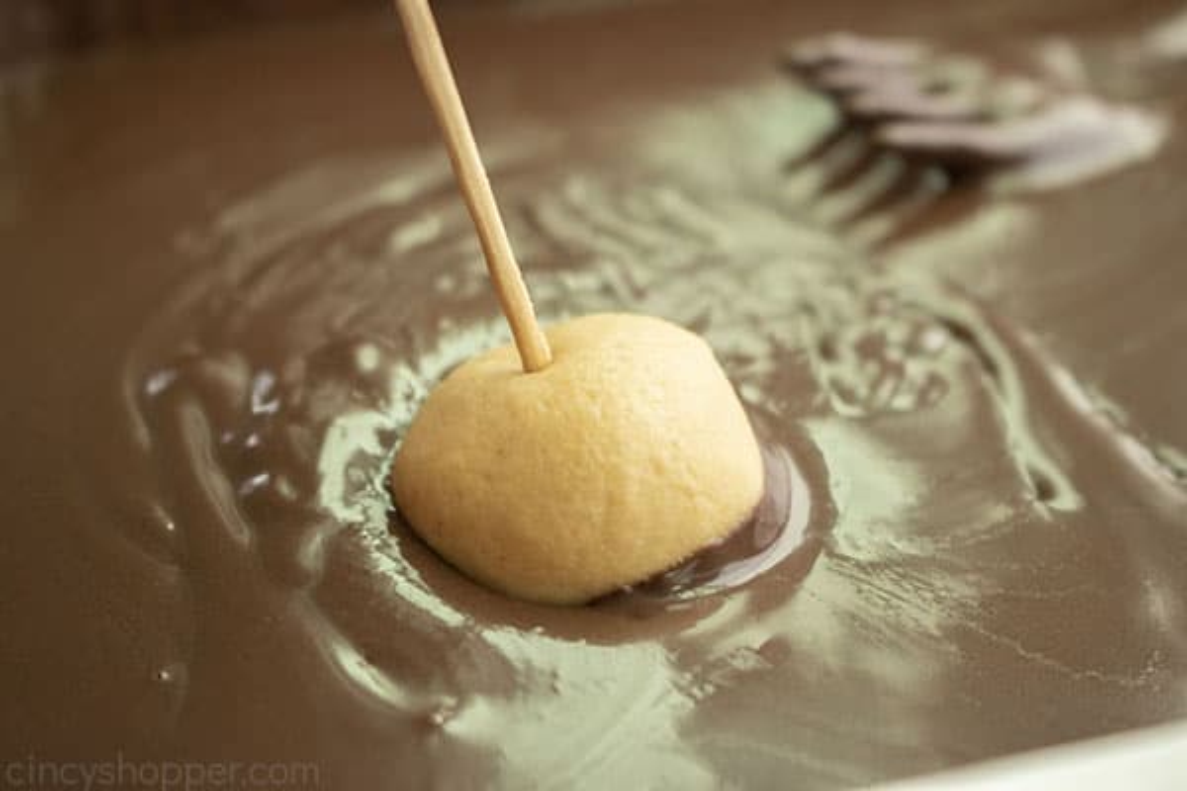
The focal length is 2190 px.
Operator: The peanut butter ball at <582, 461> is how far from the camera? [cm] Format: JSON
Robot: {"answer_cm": 15.6}
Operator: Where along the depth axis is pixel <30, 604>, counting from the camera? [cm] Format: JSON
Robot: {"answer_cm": 16.1}
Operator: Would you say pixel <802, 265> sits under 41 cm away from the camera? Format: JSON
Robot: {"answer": true}
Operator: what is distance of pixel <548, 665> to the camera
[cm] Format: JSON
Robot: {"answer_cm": 15.5}
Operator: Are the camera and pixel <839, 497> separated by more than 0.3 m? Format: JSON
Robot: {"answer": false}
